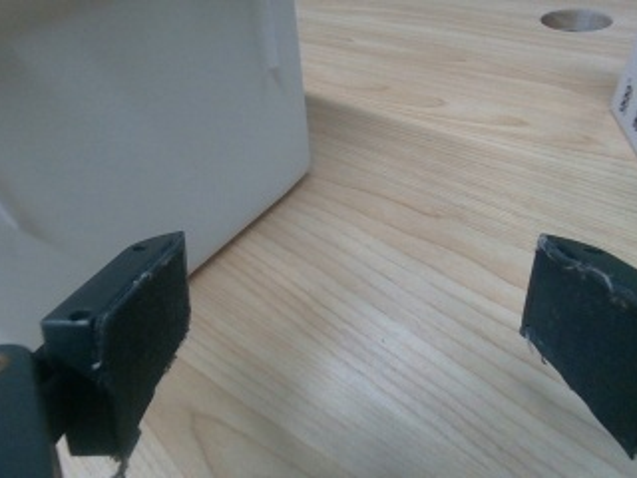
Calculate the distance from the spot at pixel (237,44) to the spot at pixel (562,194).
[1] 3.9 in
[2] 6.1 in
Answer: 2
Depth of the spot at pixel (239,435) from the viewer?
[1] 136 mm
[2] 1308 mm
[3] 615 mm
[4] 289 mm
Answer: 1
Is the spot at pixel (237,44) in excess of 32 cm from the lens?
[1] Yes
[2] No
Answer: 2
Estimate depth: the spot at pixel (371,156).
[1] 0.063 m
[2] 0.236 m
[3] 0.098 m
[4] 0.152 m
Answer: 2
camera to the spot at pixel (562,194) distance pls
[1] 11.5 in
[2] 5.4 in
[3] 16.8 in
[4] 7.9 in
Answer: 4
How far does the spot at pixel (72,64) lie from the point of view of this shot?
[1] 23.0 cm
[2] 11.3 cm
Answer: 2
